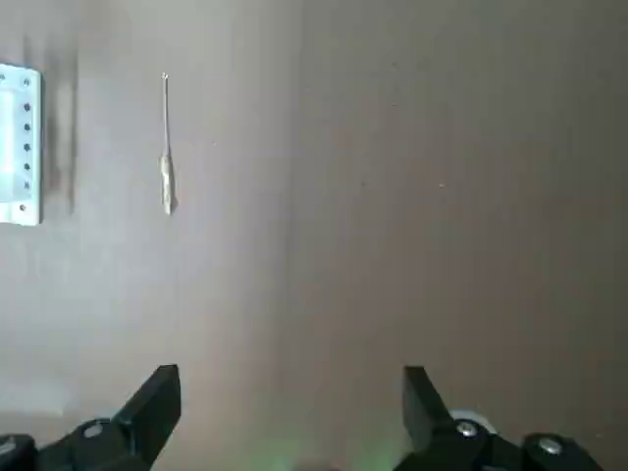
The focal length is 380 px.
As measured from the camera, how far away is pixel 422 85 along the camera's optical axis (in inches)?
20.57

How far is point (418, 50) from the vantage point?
20.22 inches

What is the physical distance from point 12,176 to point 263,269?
374mm

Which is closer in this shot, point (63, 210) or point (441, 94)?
point (441, 94)

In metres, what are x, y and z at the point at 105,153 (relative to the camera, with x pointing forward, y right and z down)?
(0.546, -0.304, -0.121)

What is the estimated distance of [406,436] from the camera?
2.073 feet

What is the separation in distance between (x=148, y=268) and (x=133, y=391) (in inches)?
8.47

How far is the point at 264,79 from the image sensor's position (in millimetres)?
524

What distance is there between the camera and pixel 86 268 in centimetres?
58.1

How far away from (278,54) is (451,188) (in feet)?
1.01

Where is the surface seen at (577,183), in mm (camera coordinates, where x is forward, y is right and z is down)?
(546, 380, -77)

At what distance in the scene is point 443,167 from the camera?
0.54 meters

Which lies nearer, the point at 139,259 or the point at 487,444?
the point at 487,444

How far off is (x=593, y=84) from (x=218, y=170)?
1.758 feet

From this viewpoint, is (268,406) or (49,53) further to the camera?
(268,406)

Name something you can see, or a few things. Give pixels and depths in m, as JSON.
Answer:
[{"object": "rack", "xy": [19, 147], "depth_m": 0.528}, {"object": "brush", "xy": [167, 147], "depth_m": 0.543}]

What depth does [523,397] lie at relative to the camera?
0.62 metres

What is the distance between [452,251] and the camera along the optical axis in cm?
56.9
